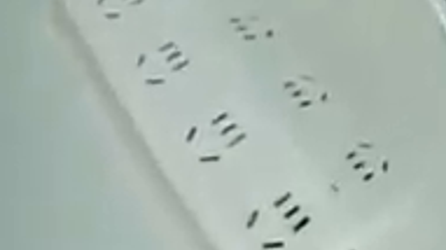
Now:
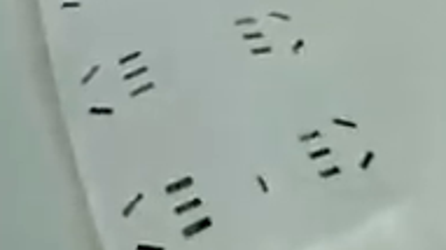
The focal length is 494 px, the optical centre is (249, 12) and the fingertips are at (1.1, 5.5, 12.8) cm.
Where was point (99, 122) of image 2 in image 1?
[210, 167]
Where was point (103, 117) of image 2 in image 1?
[213, 163]
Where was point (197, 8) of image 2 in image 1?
[253, 77]
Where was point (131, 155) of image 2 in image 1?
[241, 187]
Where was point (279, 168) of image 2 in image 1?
[340, 177]
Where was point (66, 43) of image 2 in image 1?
[161, 111]
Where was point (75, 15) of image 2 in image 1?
[160, 88]
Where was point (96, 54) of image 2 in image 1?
[189, 118]
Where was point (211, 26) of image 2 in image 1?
[267, 90]
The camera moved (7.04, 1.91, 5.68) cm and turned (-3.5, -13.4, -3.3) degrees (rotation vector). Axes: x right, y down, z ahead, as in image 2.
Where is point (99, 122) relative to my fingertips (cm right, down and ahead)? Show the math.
Same point in image 1: (210, 167)
Lens distortion: significant, but it mostly cancels in the depth
Corrected for the turn = (210, 167) rotated by (3.5, 13.4, 3.3) degrees = (318, 136)
Shift in x = 318 - 99 = 219 px
Pixels from centre = 318 - 249 = 69 px
Depth = (focal length * move right - pixels from centre * move ahead) / shift = (494 * 7.04 - 69 * 5.68) / 219 = (3477.76 - 391.92) / 219 = 3085.84 / 219 = 14.1 cm
Right of the camera: about -4.5 cm
Down from the camera: about 3.3 cm
Offset = (right, down, depth) - fingertips = (-4.5, 3.3, 14.1) - (1.1, 5.5, 12.8) = (-5.6, -2.2, 1.3) cm
Would the fingertips close on that exact spot? no
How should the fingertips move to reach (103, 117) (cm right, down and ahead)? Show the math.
Same point in image 1: (213, 163)
Lens distortion: small
Corrected for the turn = (213, 163) rotated by (3.5, 13.4, 3.3) degrees = (321, 133)
Shift in x = 321 - 103 = 218 px
Pixels from centre = 321 - 249 = 72 px
Depth = (focal length * move right - pixels from centre * move ahead) / shift = (494 * 7.04 - 72 * 5.68) / 218 = (3477.76 - 408.96) / 218 = 3068.8 / 218 = 14.1 cm
Right of the camera: about -4.4 cm
Down from the camera: about 3.2 cm
Offset = (right, down, depth) - fingertips = (-4.4, 3.2, 14.1) - (1.1, 5.5, 12.8) = (-5.5, -2.3, 1.3) cm
Would the fingertips close on that exact spot? no
